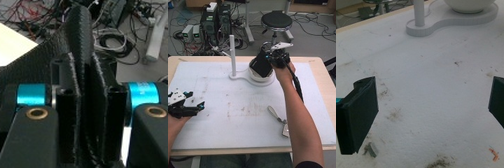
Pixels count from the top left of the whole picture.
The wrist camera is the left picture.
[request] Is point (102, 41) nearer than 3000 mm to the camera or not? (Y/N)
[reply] Y
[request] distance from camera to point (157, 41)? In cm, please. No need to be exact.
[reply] 157 cm
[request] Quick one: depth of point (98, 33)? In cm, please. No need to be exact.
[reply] 155 cm
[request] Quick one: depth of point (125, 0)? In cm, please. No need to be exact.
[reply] 152 cm
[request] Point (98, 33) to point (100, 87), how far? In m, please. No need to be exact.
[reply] 1.49 m
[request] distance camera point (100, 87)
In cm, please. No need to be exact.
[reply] 10 cm
